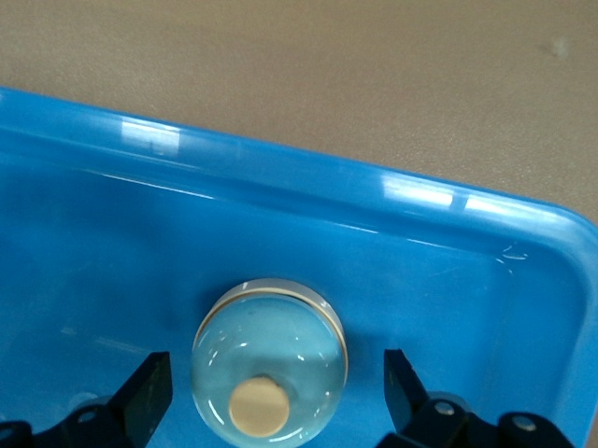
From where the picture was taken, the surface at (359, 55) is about fifteen centimetres away.
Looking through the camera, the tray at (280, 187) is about twelve centimetres away.
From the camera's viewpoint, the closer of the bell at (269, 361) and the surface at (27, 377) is the bell at (269, 361).
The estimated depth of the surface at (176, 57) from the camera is fifteen centimetres.
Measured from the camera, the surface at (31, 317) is sixteen centimetres away.
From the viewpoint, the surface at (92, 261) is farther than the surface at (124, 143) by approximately four centimetres.
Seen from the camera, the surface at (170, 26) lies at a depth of fifteen centimetres.
